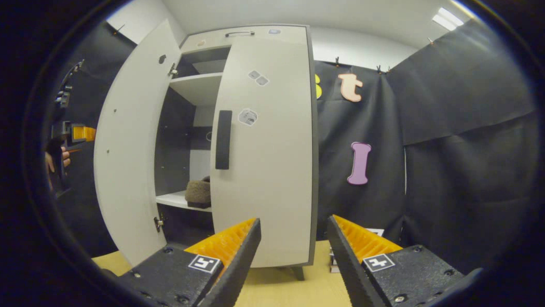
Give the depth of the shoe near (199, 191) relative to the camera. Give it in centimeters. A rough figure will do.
39 centimeters.

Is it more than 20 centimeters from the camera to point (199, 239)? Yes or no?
yes

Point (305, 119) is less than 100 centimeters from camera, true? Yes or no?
yes

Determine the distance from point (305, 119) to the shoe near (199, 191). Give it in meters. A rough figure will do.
That's roughly 0.35 meters.

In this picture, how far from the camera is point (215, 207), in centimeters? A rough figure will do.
Around 38 centimeters.

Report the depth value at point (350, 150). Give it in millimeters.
Point (350, 150) sits about 955 millimeters away.

